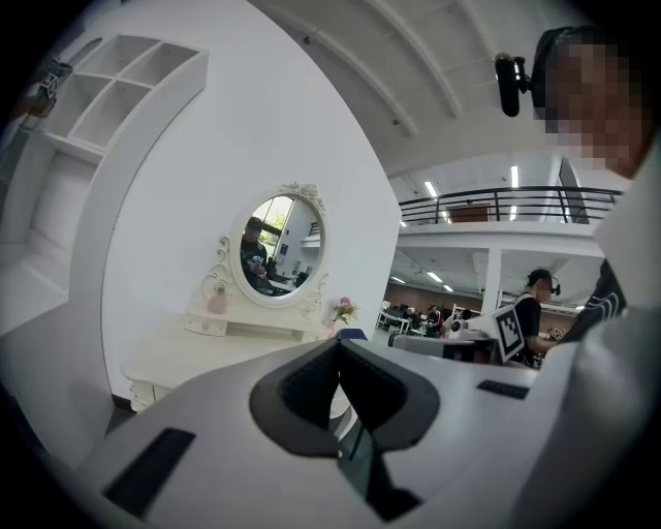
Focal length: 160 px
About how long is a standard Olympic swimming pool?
A standard Olympic swimming pool is 50 metres long.
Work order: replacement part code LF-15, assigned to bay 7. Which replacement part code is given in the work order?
The replacement part code is LF-15.
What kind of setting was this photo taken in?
A large indoor workspace with an upper level
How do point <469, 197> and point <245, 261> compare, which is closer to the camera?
Point <245, 261>
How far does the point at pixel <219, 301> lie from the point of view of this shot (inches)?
About 22.8 inches
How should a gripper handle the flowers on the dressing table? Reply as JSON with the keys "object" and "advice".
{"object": "flowers", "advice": "Approach slowly and hold gently low down, without squeezing the petals."}
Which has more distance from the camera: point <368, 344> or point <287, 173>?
Point <287, 173>
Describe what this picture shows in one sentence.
A wide-angle view past a gripper's dark jaws shows a white dressing table with an oval mirror beside a white shelf unit, with people in a large indoor space to the right.
